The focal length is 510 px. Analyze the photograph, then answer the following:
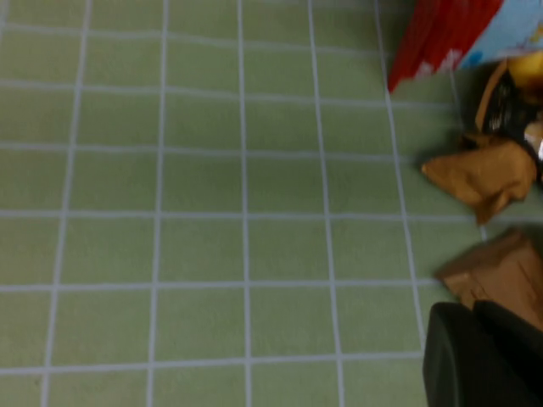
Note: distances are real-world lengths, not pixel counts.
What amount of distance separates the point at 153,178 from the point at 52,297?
3.21 inches

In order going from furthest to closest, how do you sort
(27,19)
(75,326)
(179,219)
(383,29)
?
1. (383,29)
2. (27,19)
3. (179,219)
4. (75,326)

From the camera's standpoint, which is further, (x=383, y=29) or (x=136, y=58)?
(x=383, y=29)

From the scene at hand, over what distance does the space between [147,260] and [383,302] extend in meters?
0.133

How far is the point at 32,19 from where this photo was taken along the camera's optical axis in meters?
0.314

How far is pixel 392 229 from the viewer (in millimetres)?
307

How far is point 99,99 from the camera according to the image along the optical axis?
11.93 inches

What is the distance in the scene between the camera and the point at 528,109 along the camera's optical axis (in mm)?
324

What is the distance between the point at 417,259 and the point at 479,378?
0.229 m

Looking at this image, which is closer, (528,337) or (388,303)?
(528,337)

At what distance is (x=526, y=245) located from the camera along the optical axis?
0.995 ft

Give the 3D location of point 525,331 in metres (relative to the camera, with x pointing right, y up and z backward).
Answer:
(0.048, -0.023, -0.096)

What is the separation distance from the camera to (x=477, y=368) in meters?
0.084

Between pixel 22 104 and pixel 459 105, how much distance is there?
0.274 m

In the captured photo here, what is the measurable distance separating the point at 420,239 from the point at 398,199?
0.027 metres

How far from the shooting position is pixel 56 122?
0.961 feet

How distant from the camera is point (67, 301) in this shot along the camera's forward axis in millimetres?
260

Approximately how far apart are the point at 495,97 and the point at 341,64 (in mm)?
100

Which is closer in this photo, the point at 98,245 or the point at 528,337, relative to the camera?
the point at 528,337

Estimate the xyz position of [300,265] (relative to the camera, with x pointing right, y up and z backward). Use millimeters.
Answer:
(18, -31, -288)

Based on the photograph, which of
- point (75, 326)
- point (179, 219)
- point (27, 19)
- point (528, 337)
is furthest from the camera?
point (27, 19)

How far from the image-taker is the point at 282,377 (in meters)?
0.266

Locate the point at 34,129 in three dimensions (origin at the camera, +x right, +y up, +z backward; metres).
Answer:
(-0.131, 0.045, -0.289)
